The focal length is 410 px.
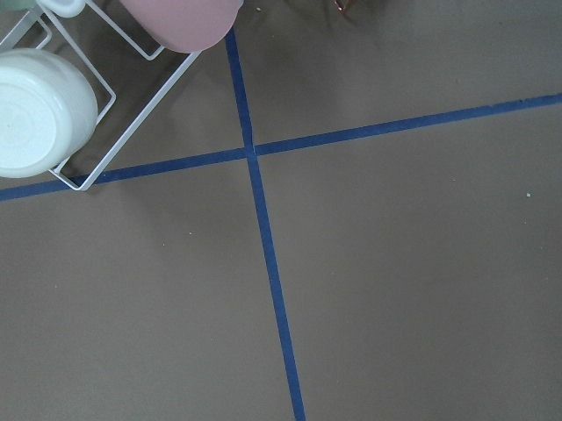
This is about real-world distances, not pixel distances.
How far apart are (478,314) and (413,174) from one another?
5.88 inches

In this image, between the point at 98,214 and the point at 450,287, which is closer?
the point at 98,214

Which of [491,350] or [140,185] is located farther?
[491,350]

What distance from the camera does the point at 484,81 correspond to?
389 millimetres

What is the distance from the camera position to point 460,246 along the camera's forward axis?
391 millimetres

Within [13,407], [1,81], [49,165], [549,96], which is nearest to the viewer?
[1,81]

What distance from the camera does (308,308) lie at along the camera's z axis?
0.380m

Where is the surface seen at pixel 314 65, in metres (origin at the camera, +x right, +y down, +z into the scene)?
(0.031, -0.136, 0.376)

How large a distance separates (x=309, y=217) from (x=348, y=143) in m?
0.078

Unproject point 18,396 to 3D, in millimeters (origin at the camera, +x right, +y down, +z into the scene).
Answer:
(-234, 164, 361)

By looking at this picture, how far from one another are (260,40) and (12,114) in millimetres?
230

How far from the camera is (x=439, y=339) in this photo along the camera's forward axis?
1.282 feet

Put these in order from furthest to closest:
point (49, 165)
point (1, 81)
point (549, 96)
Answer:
point (549, 96), point (49, 165), point (1, 81)

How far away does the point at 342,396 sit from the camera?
38.4 centimetres

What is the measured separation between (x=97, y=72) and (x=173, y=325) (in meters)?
0.229

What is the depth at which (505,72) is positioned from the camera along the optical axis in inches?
15.39

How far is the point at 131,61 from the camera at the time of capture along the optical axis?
0.362m

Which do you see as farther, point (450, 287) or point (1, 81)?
point (450, 287)

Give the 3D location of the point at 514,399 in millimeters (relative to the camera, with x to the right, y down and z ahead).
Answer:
(228, 183, 398)

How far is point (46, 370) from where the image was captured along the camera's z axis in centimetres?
36.2

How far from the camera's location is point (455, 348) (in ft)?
1.287

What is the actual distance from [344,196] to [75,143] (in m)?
0.231

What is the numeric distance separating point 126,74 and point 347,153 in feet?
0.691
